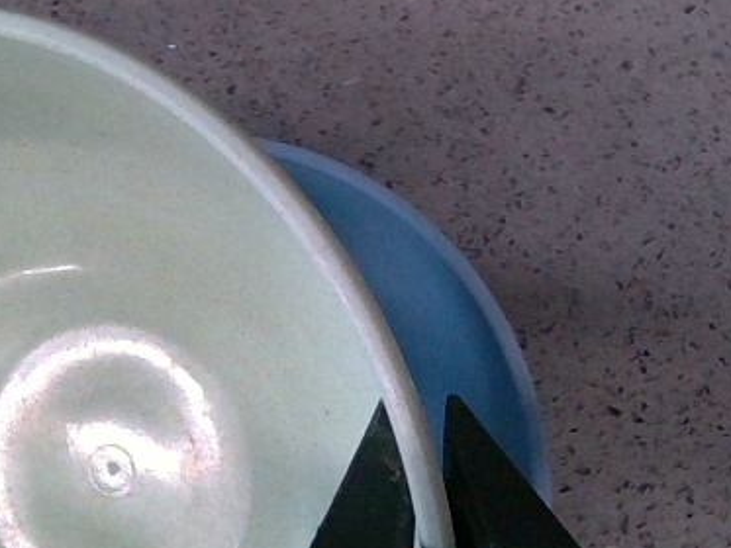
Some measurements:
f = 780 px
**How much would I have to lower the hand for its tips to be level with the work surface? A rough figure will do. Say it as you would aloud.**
Nine centimetres

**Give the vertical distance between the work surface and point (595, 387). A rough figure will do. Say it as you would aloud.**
Zero centimetres

